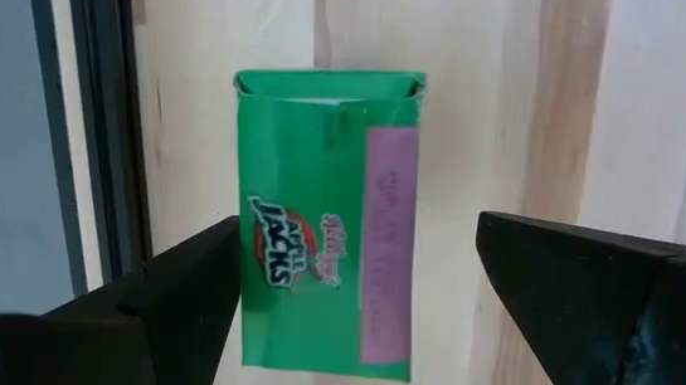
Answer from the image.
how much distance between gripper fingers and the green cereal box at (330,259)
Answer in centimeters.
2.6
